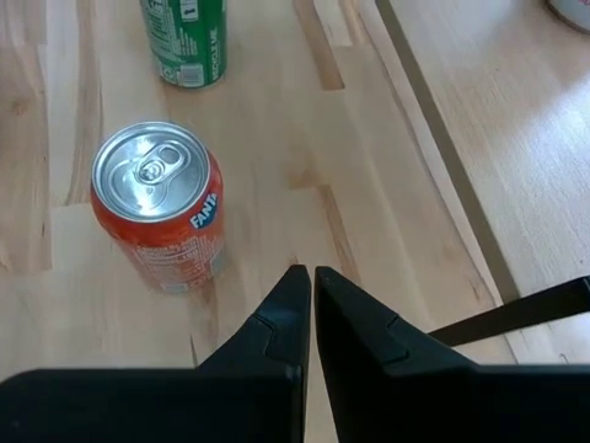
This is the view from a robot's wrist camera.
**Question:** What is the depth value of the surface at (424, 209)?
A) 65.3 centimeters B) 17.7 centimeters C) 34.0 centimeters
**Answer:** C)

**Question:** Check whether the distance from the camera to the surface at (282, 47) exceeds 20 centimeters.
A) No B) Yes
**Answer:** B)

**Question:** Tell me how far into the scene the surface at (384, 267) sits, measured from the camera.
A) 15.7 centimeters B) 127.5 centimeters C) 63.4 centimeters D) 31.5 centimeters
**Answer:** D)

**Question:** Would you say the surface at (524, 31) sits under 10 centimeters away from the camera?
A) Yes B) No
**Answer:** B)

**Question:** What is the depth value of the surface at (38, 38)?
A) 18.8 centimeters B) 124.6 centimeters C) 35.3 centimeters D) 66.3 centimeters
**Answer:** C)

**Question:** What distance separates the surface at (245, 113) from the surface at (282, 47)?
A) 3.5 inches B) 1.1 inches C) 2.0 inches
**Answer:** A)

